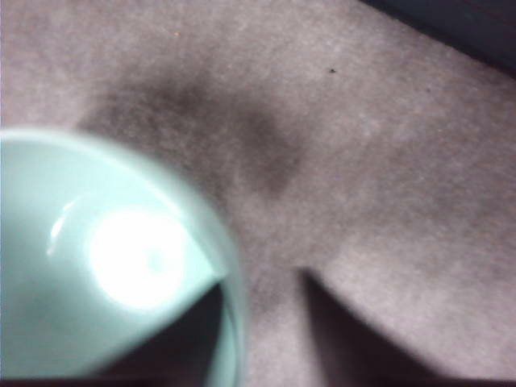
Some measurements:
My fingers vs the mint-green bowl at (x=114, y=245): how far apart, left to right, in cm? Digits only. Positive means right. -6.4
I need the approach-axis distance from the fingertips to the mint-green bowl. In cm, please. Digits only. 3.1
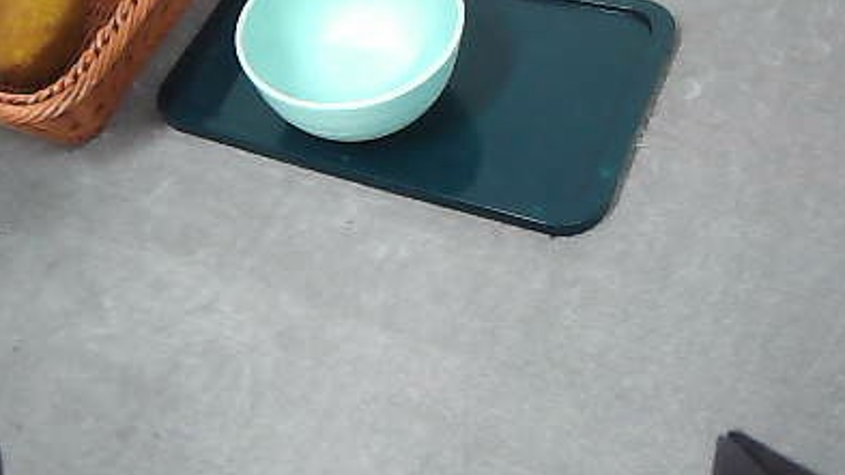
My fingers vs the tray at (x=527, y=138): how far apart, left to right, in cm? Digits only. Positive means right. 9.0
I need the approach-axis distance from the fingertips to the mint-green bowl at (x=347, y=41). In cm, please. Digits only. 44.9
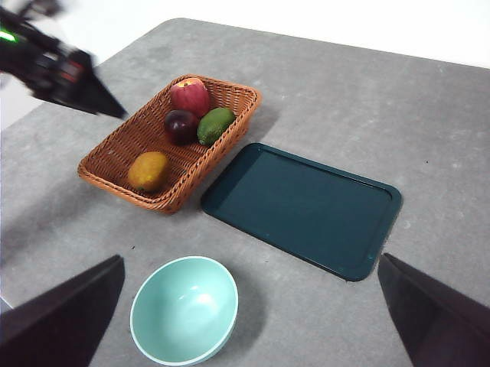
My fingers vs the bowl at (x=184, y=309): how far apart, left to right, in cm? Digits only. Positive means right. -8.2
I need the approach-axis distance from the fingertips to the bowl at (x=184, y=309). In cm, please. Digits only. 23.6
